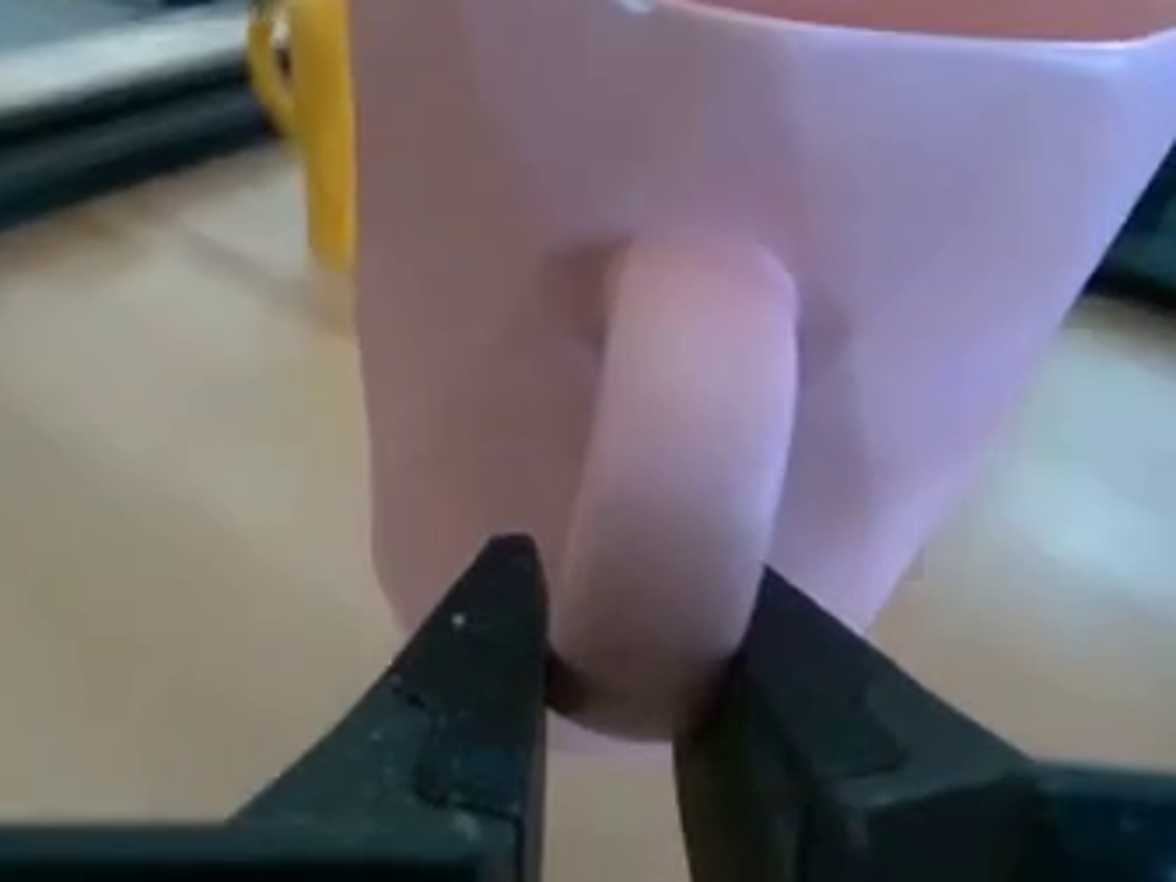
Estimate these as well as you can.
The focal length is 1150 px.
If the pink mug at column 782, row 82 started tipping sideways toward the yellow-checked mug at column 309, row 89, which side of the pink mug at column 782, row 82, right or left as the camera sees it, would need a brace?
left
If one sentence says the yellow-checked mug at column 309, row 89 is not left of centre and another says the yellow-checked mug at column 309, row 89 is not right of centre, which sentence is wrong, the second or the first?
the first
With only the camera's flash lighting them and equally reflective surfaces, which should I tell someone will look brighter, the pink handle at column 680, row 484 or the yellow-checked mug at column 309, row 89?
the pink handle
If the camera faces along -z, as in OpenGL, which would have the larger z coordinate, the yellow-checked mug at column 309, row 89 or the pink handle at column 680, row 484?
the pink handle
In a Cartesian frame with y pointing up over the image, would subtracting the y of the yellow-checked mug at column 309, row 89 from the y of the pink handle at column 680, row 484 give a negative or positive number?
negative
